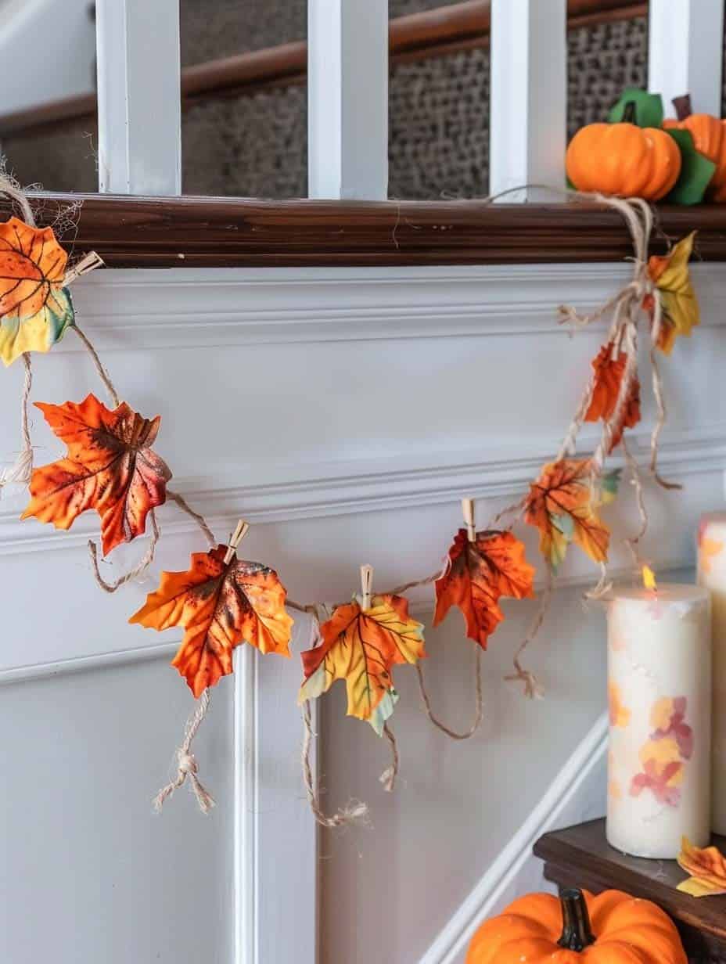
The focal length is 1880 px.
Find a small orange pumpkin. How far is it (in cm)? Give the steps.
Location: (623, 159)
Opposite edges: (566, 154), (680, 164)
Apparent size = √((680 - 566)² + (164 - 154)²) = 114 px
True size ≈ 9.3 cm
Distance = focal length · true size / apparent size = 1880 · 9.3 / 114 = 153.4 cm
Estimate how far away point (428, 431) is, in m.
1.47
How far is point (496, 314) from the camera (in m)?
1.48
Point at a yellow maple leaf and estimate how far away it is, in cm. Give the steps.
Location: (675, 292)
Opposite edges: (669, 354), (676, 244)
Apparent size = √((676 - 669)² + (354 - 244)²) = 110 px
True size ≈ 8.9 cm
Distance = focal length · true size / apparent size = 1880 · 8.9 / 110 = 152.1 cm
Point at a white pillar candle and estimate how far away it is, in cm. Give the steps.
Location: (659, 719)
Opposite edges: (656, 856), (660, 586)
Apparent size = √((660 - 656)² + (856 - 586)²) = 270 px
True size ≈ 21.3 cm
Distance = focal length · true size / apparent size = 1880 · 21.3 / 270 = 148.3 cm
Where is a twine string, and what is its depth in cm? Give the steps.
Location: (533, 631)
Opposite edges: (525, 695), (548, 566)
Apparent size = √((548 - 525)² + (695 - 566)²) = 131 px
True size ≈ 10.7 cm
Distance = focal length · true size / apparent size = 1880 · 10.7 / 131 = 153.6 cm
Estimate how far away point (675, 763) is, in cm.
148.6
